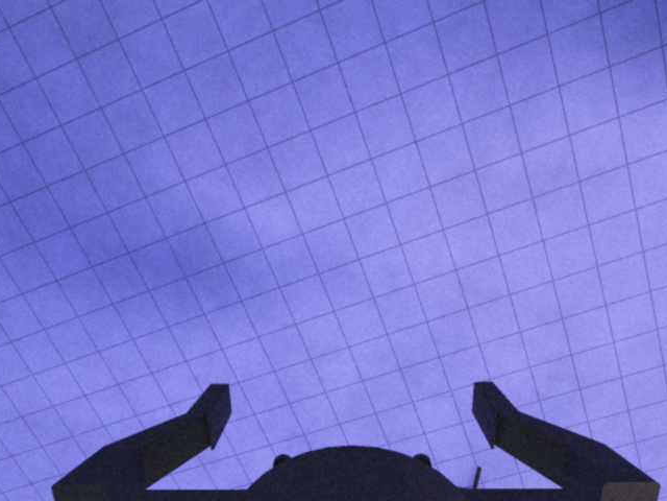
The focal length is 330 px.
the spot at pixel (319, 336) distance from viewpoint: 25 centimeters
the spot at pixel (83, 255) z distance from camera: 25 centimeters
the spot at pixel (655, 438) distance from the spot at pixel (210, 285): 37 centimeters
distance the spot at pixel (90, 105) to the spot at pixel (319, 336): 22 centimeters
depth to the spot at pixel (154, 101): 22 centimeters
